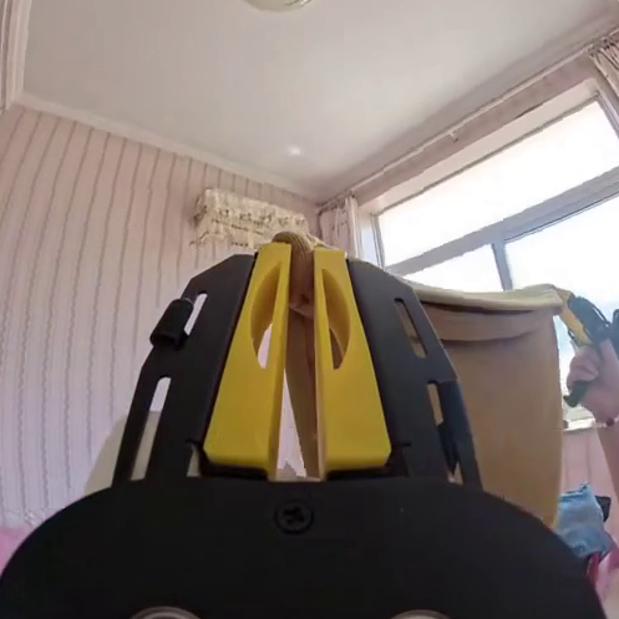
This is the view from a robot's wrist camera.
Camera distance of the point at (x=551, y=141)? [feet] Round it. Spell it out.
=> Eight feet.
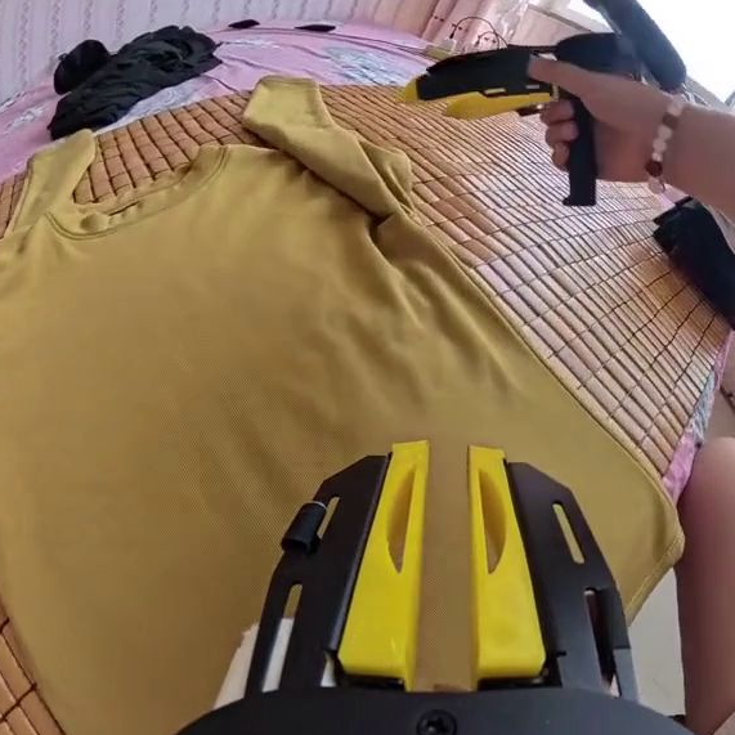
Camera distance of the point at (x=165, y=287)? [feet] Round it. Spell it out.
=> One foot.
